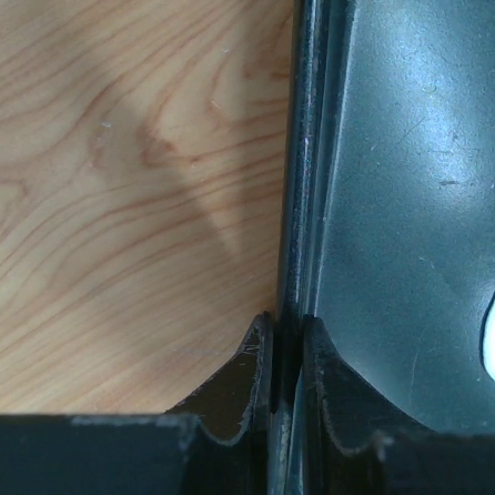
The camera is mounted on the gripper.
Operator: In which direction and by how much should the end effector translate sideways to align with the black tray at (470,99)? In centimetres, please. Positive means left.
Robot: -4.9
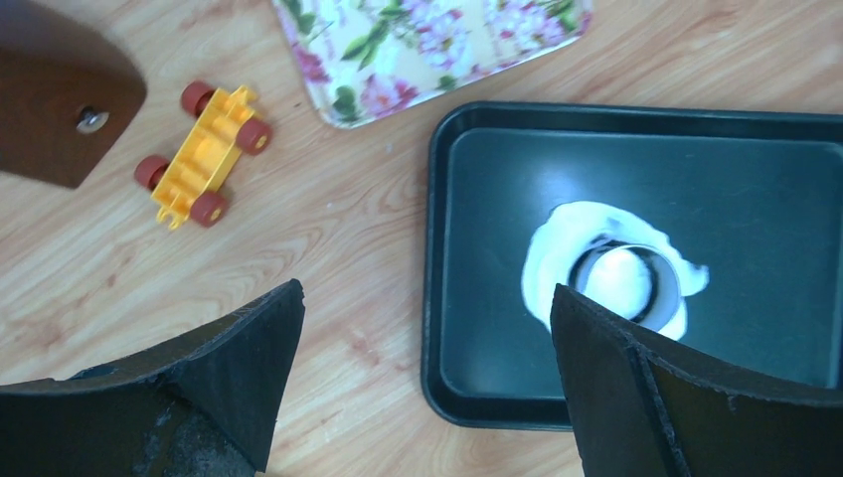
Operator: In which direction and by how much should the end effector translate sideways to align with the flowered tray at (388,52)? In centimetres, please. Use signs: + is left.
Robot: +3.1
